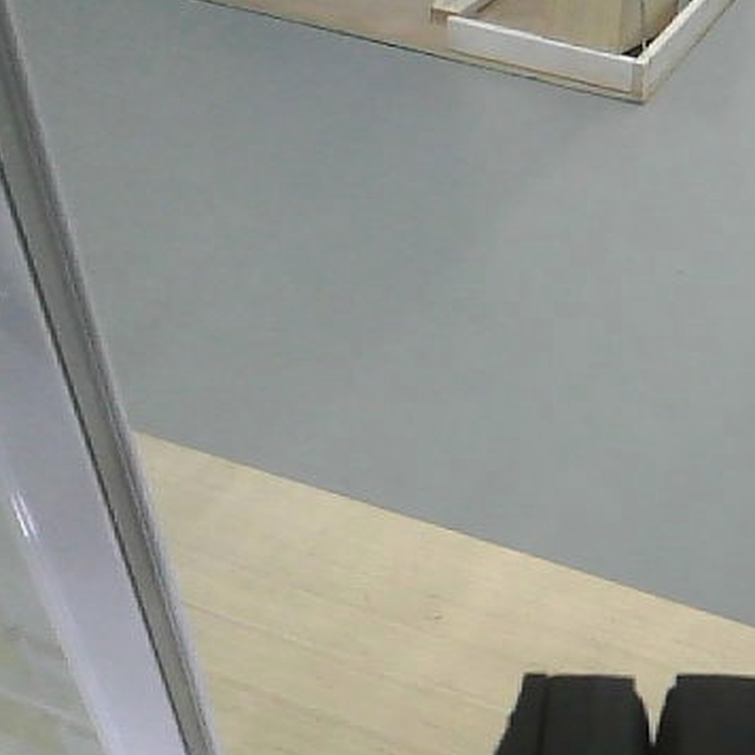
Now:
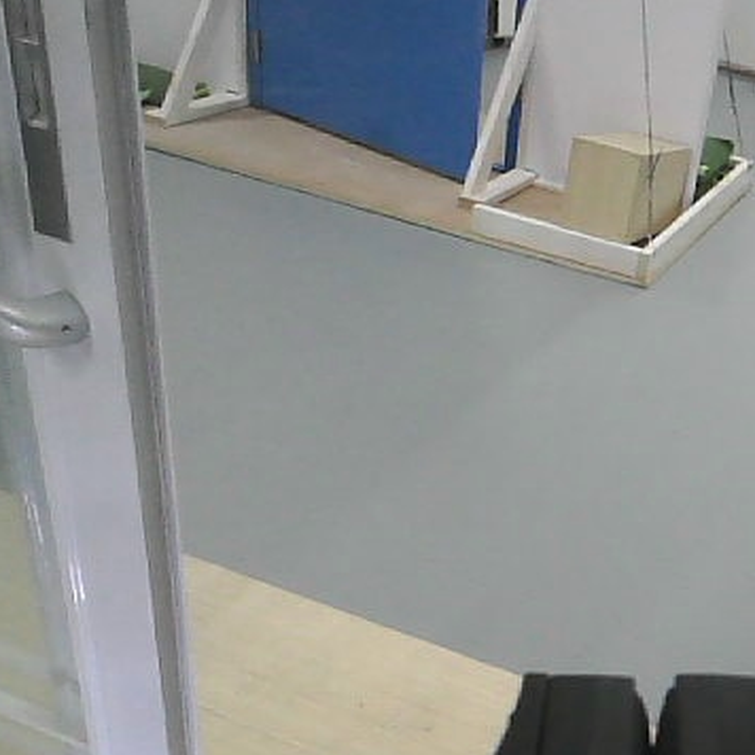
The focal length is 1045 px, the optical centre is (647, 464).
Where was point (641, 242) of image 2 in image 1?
[635, 51]
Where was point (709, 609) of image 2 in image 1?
[726, 469]
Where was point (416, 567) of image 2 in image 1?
[414, 440]
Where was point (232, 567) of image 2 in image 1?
[218, 451]
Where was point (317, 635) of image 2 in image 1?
[313, 523]
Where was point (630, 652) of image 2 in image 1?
[645, 521]
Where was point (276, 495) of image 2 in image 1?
[259, 368]
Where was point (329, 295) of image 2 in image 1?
[297, 134]
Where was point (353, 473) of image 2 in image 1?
[338, 339]
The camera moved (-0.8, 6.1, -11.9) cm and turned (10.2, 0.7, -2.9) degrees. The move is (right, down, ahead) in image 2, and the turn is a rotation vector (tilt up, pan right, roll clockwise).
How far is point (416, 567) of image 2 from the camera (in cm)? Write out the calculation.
Match in image 1: (414, 440)
Lens distortion: small
With the camera's turn undone = (414, 440) rotated by (-10.2, -0.7, 2.9) degrees = (395, 615)
Parallax in y = 615 - 567 = 48 px
Pixels from centre = 615 - 464 = 151 px
Depth = (focal length × move down - pixels from centre × move ahead) / parallax = (1045 × 6.1 - 151 × (-11.9)) / 48 = (6374.5 - (-1796.9)) / 48 = 8171.4 / 48 = 170.2 cm
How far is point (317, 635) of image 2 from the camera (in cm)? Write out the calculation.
Match in image 1: (313, 523)
Lens distortion: small
With the camera's turn undone = (313, 523) rotated by (-10.2, -0.7, 2.9) degrees = (283, 696)
Parallax in y = 696 - 635 = 61 px
Pixels from centre = 696 - 464 = 232 px
Depth = (focal length × move down - pixels from centre × move ahead) / parallax = (1045 × 6.1 - 232 × (-11.9)) / 61 = (6374.5 - (-2760.8)) / 61 = 9135.3 / 61 = 149.8 cm
